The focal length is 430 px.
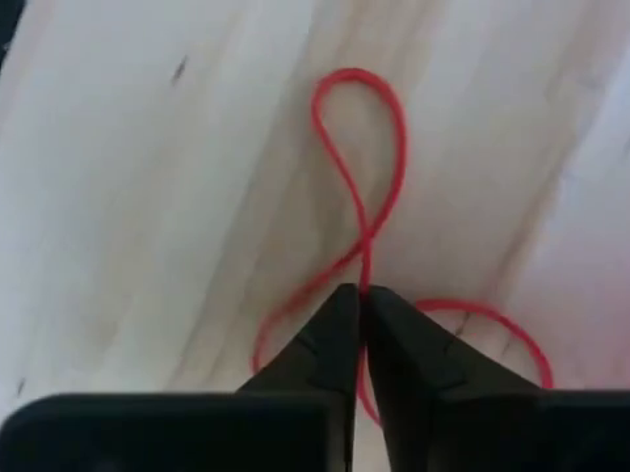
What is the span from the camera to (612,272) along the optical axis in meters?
0.098

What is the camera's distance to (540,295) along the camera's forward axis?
0.323 feet

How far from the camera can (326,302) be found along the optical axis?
0.318 feet

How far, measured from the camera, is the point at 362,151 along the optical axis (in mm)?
97

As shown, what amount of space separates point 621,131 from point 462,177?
38mm

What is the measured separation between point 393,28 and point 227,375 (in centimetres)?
8.8

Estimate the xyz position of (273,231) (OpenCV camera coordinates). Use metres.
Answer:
(-0.009, -0.001, 0.099)

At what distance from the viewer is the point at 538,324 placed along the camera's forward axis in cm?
9.9

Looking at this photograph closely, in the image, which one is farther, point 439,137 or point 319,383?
point 439,137

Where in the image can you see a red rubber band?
[364, 171]

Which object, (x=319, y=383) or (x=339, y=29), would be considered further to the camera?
(x=339, y=29)

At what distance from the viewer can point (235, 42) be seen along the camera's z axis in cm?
9.6

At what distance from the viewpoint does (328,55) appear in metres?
0.096

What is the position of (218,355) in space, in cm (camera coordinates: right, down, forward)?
(-2.3, 2.8, 10.1)

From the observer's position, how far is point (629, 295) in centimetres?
9.8

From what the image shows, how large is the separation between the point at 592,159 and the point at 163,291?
104 mm
